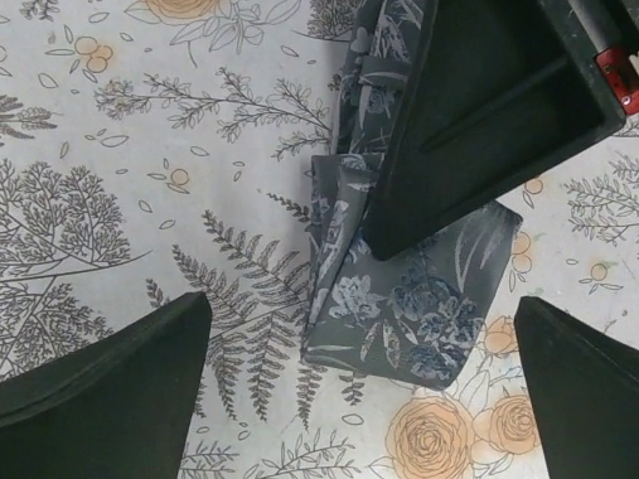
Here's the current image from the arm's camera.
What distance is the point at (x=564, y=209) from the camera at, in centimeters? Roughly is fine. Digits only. 25
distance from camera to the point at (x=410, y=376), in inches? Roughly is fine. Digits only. 7
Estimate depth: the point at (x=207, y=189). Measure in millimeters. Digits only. 244
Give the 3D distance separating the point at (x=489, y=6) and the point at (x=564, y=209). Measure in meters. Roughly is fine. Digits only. 0.13
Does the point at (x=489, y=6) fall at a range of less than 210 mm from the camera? yes
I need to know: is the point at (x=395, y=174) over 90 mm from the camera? yes
